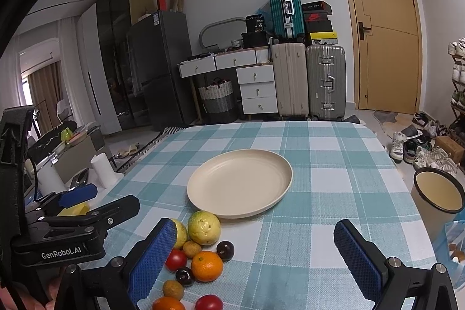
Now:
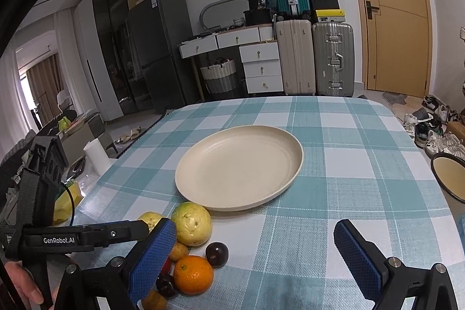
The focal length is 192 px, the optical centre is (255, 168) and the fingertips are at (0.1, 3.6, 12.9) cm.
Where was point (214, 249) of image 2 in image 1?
[223, 246]
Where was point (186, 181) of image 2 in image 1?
[196, 195]
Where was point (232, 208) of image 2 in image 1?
[236, 216]
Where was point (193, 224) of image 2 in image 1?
[207, 227]
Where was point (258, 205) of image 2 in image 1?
[256, 213]
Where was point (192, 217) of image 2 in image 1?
[206, 221]
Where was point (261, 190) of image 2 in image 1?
[258, 202]
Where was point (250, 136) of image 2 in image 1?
[249, 158]
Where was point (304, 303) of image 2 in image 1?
[293, 286]
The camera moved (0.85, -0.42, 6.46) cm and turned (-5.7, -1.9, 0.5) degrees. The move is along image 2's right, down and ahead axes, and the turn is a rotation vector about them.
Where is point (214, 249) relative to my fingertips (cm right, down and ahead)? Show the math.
Same point in image 1: (223, 246)
Lens distortion: small
With the camera's turn undone = (223, 246) rotated by (5.7, 1.9, -0.5) degrees = (231, 224)
Shift in y = 224 − 249 = -25 px
Pixels from centre = 224 − 168 = 56 px
Depth = (focal length × move down − pixels from centre × move ahead) / shift = (192 × (-0.42) − 56 × 6.46) / (-25) = (-80.64 − 361.76) / (-25) = -442.4 / (-25) = 17.7 cm
Right of the camera ≈ -4.1 cm
Down from the camera ≈ 8.1 cm
From the fingertips = (right, down, depth) − fingertips = (-4.1, 8.1, 17.7) − (0.1, 3.6, 12.9) = (-4.2, 4.5, 4.8) cm
If I closed now, would that point be between the fingertips? no
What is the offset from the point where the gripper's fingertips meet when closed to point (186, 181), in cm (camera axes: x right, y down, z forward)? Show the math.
Same point in image 1: (196, 195)
Lens distortion: small
With the camera's turn undone = (196, 195) rotated by (5.7, 1.9, -0.5) degrees = (204, 176)
Shift in x = 204 − 186 = 18 px
Pixels from centre = 204 − 255 = -51 px
Depth = (focal length × move right − pixels from centre × move ahead) / shift = (192 × 0.85 − (-51) × 6.46) / 18 = (163.2 − (-329.46)) / 18 = 492.66 / 18 = 27.4 cm
Right of the camera ≈ -10.3 cm
Down from the camera ≈ 2.0 cm
From the fingertips = (right, down, depth) − fingertips = (-10.3, 2.0, 27.4) − (0.1, 3.6, 12.9) = (-10.4, -1.6, 14.5) cm
If I closed now, would that point be between the fingertips? no
